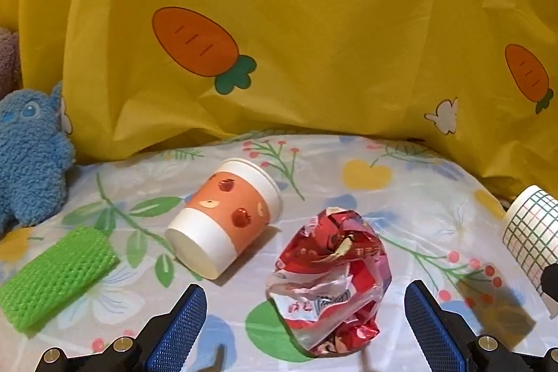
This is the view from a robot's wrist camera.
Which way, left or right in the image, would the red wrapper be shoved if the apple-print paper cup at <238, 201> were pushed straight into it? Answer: right
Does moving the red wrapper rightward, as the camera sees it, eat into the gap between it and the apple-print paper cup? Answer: no
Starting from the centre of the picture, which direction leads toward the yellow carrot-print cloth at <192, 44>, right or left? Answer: left
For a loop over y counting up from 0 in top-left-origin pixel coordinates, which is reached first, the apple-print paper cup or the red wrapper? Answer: the apple-print paper cup
